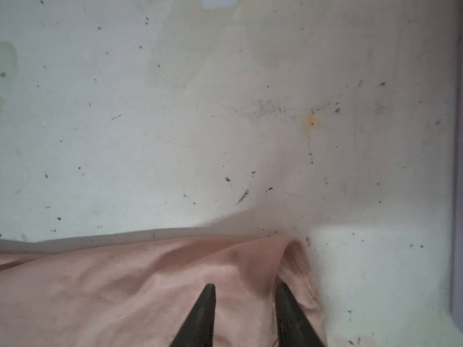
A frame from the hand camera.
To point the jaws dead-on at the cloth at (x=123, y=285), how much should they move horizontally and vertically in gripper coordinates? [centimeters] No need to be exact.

left by 8 centimeters and down by 3 centimeters

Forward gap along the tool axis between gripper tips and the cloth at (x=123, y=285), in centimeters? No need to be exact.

~3 centimeters

